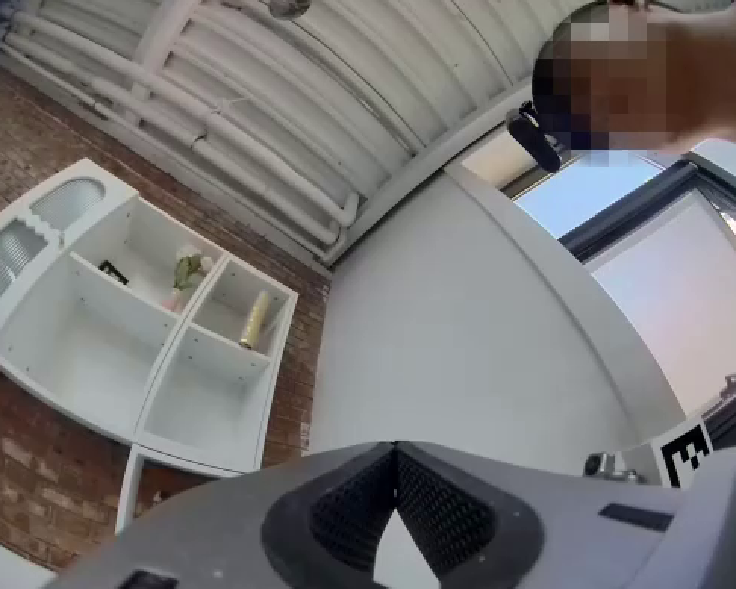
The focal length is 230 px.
**Question:** How far away does the yellow roll at (258, 318) sit from the point where this was shot? Report lengths in feet. Roughly is fine.
**Answer:** 2 ft.

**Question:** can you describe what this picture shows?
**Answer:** A tilted, upward-looking wrist-camera view of a room with a white shelving unit by a brick wall, a white corrugated ceiling with pipes, a window, and a person with a blurred face at the top right.

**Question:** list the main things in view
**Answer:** Gripper jaws, a white shelving unit, a vase of flowers, a gold cylinder, ceiling pipes, a window, a black-and-white marker and part of a person.

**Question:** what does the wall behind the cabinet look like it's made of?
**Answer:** It looks like reddish-brown brick.

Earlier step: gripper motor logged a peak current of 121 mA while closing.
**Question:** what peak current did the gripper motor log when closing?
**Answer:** It logged a peak of 121 mA.

